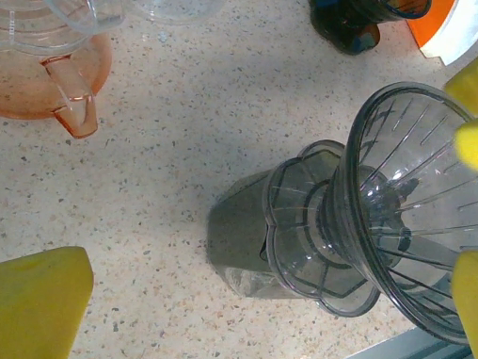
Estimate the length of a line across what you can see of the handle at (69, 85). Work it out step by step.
True size ≈ 4.6 cm
Edges: (63, 58), (82, 137)
Apparent size = √((82 − 63)² + (137 − 58)²) = 81 px
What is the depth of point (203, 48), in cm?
32.7
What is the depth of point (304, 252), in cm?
19.1
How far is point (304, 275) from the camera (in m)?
0.188
